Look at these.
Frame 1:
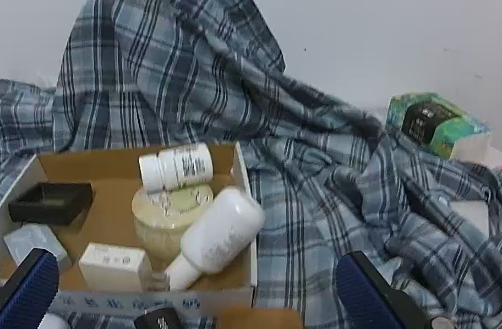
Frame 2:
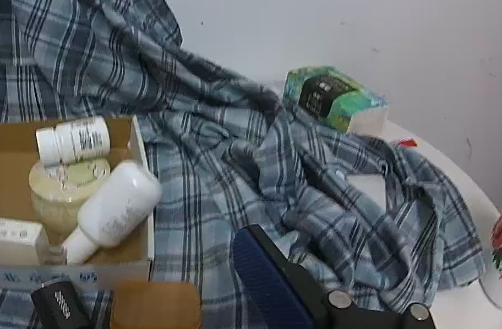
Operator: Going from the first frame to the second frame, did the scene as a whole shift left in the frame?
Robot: yes
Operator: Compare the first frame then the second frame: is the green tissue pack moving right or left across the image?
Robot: left
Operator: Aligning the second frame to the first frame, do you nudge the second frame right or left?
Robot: right
